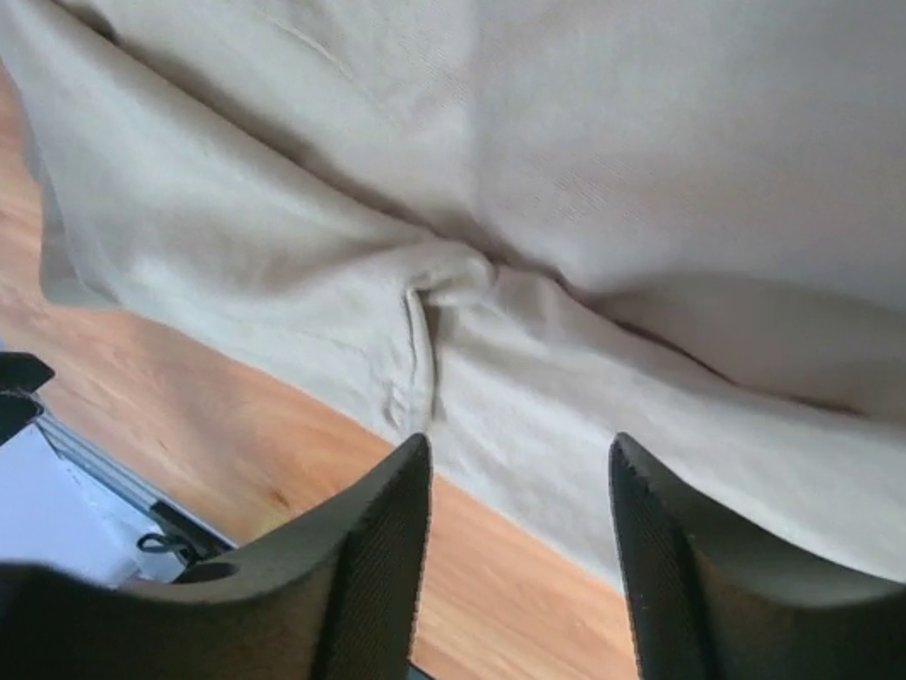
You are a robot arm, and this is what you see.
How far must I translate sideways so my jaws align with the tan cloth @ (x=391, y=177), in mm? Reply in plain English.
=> The left-right offset of the tan cloth @ (x=391, y=177) with respect to the end effector is 32 millimetres left.
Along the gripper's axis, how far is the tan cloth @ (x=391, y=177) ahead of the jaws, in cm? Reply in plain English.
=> The fingertips would draw even with the tan cloth @ (x=391, y=177) after a forward move of 5.9 centimetres.
